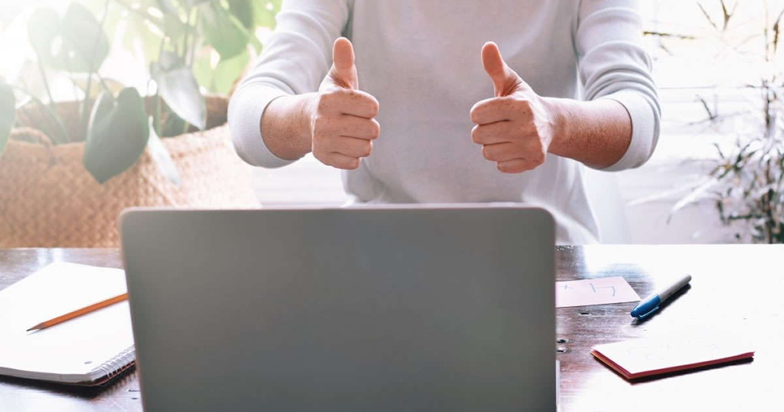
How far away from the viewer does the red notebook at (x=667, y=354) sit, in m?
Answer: 0.833
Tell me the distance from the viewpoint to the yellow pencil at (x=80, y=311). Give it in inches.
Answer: 37.0
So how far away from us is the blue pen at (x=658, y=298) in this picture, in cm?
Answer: 92.6
